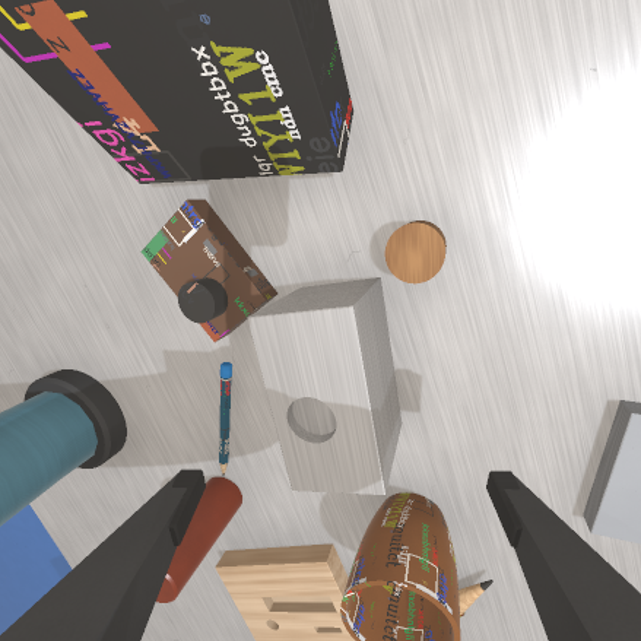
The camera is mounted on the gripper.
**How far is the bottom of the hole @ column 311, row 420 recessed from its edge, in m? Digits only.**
0.007

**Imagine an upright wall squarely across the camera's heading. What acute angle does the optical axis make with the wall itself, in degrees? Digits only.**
26

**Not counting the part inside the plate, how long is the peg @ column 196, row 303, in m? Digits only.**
0.014

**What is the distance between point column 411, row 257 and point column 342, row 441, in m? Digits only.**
0.099

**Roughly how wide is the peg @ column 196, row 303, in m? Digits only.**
0.026

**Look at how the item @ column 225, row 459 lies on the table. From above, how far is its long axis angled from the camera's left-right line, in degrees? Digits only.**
83

